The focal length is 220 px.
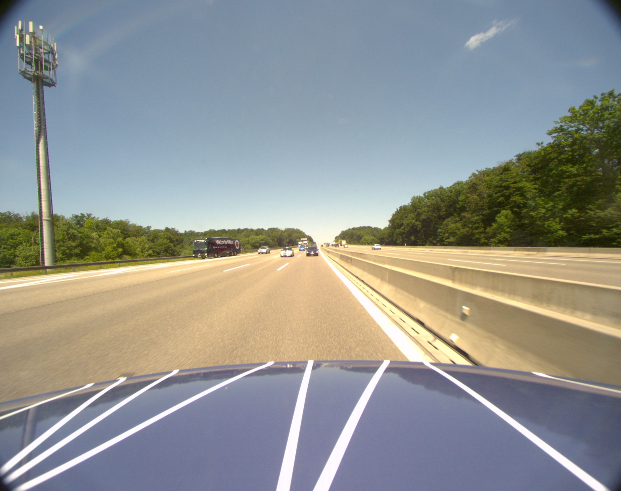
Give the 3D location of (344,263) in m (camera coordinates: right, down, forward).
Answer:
(2.30, 1.28, 15.40)

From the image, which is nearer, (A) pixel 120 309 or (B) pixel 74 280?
(A) pixel 120 309

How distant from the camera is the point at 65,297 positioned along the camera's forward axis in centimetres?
811

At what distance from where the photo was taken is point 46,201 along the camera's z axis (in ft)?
130

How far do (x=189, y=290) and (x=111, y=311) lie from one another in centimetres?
292

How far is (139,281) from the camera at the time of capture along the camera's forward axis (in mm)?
11678

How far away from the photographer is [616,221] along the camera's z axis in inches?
1290

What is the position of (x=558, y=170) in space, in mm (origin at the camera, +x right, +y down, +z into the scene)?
(41752, -12580, 37886)

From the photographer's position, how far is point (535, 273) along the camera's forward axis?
1140 centimetres

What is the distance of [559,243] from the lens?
4289 cm

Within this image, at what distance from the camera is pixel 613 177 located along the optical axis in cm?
3446

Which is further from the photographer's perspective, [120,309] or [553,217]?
[553,217]

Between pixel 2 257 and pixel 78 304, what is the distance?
5342 centimetres

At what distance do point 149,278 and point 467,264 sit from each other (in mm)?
20968

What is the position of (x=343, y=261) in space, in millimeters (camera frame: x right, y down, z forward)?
(2366, 1145, 16102)

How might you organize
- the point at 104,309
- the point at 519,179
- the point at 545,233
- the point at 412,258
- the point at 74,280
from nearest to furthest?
1. the point at 104,309
2. the point at 74,280
3. the point at 412,258
4. the point at 545,233
5. the point at 519,179

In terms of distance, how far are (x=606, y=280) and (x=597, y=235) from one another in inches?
1602

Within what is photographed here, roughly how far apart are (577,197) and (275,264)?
173 feet

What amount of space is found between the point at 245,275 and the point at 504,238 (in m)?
59.1

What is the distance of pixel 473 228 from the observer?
191 ft

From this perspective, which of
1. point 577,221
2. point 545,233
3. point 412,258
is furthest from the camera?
point 545,233

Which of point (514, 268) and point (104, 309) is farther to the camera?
point (514, 268)

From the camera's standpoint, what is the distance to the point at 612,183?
3465 cm
